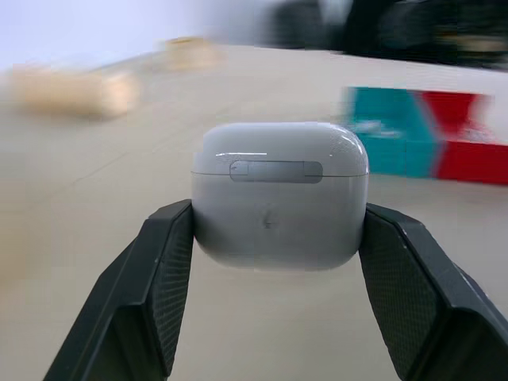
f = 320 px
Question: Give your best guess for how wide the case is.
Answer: ~50mm

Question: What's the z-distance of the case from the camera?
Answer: ~89mm

